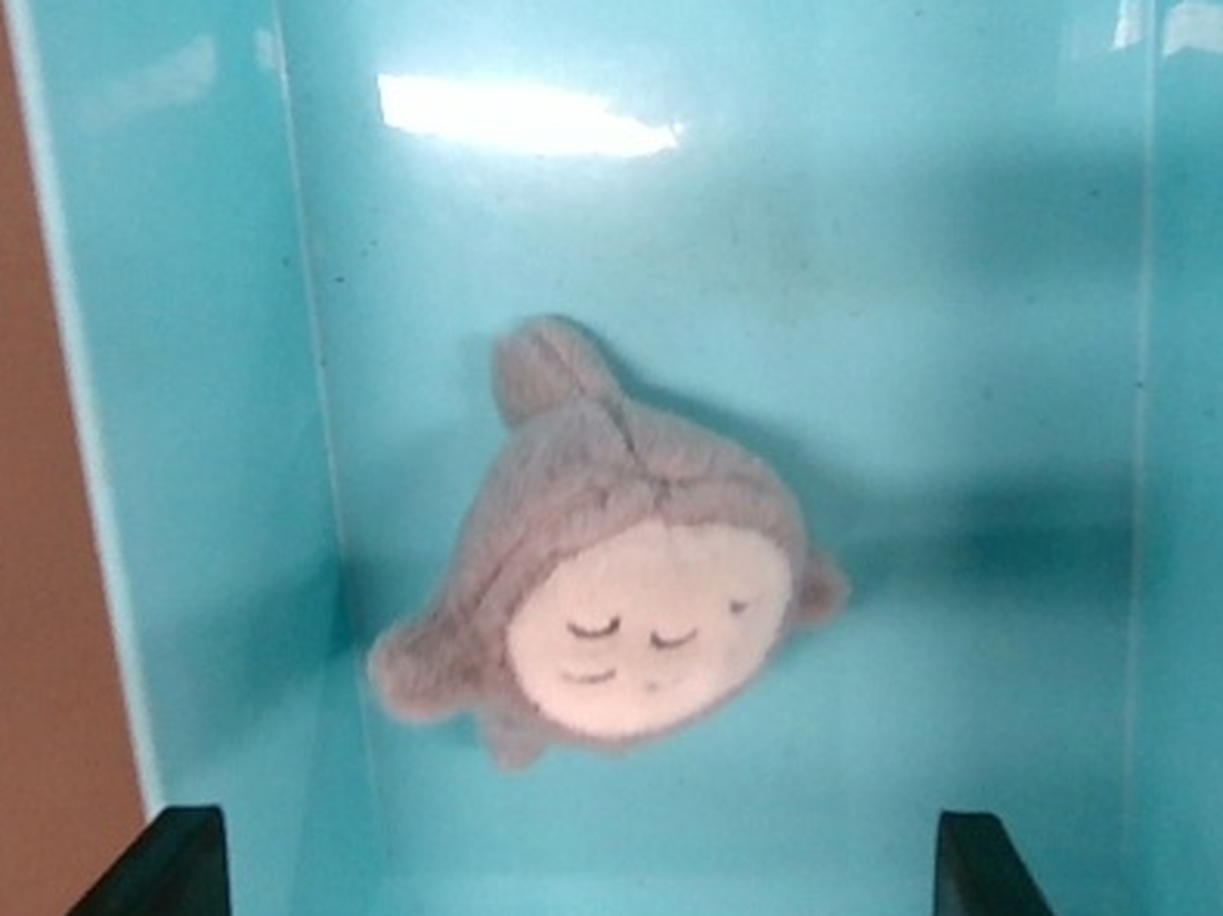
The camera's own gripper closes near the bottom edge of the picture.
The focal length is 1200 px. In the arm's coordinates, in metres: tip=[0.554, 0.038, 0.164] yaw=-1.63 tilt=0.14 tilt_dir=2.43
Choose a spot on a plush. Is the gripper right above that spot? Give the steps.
Plush: at (636, 567)
Spot straight below the gripper: (648, 621)
Gap right in the picture: about -0.003 m
Gap up in the picture: about 0.012 m
Picture right, in the arm's axes = (cos(yaw), sin(yaw)) = (cos(-1.63), sin(-1.63)) = (-0.059, -0.998)
Picture up, in the arm's axes = (-sin(yaw), cos(yaw)) = (0.998, -0.059)
Move = gap right * picture right + gap up * picture up = -0.003 * (-0.059, -0.998) + 0.012 * (0.998, -0.059) = (0.012, 0.002) m
New position = tip + move = (0.554, 0.038) + (0.012, 0.002) = (0.566, 0.040) m
Distance to move = sqrt(0.012^2 + 0.002^2) = 0.012 m
Lined up (within 0.02 m)? 0.012 < 0.02, so yes
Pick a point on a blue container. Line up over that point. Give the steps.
Blue container: at (899, 44)
Spot straight below the gripper: (648, 621)
Gap right in the picture: about 0.059 m
Gap up in the picture: about 0.126 m
Picture right, in the arm's axes = (cos(yaw), sin(yaw)) = (cos(-1.63), sin(-1.63)) = (-0.059, -0.998)
Picture up, in the arm's axes = (-sin(yaw), cos(yaw)) = (0.998, -0.059)
Move = gap right * picture right + gap up * picture up = 0.059 * (-0.059, -0.998) + 0.126 * (0.998, -0.059) = (0.122, -0.066) m
New position = tip + move = (0.554, 0.038) + (0.122, -0.066) = (0.676, -0.028) m
Distance to move = sqrt(0.122^2 + (-0.066)^2) = 0.139 m
Lined up to begin with (within 0.02 m)? 0.139 >= 0.02, so no
